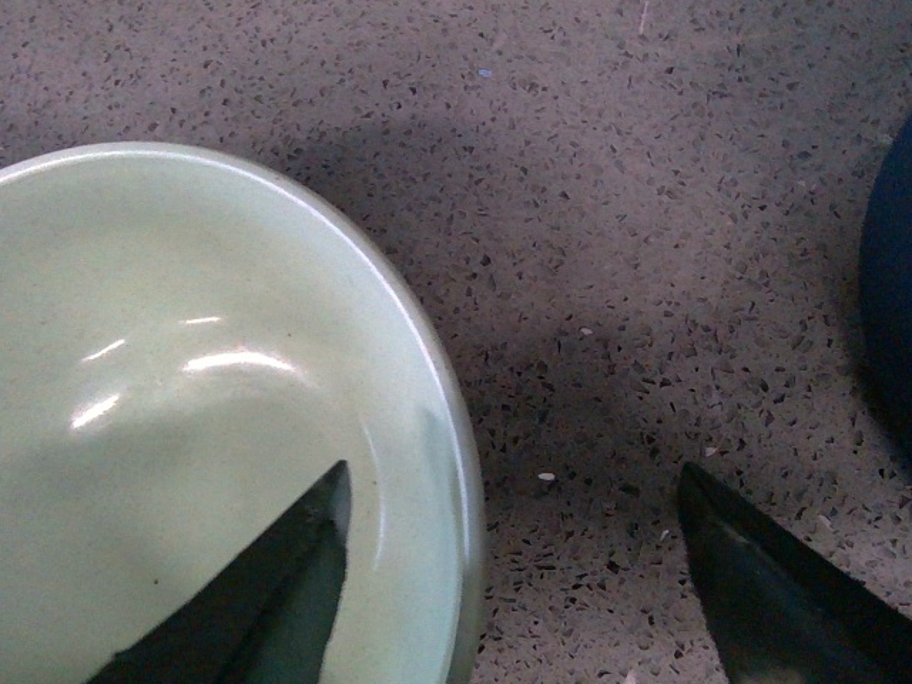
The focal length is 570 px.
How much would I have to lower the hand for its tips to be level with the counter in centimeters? 3.3 centimetres
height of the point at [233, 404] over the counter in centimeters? 0.0 centimetres
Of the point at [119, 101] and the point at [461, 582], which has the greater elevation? the point at [461, 582]
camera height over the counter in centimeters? 13.6 centimetres
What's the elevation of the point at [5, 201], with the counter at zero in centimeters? 5.3 centimetres
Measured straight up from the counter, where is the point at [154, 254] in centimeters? 3.2 centimetres
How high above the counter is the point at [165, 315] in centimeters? 1.8 centimetres
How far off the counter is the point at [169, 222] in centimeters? 3.9 centimetres
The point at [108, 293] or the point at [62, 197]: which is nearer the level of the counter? the point at [108, 293]
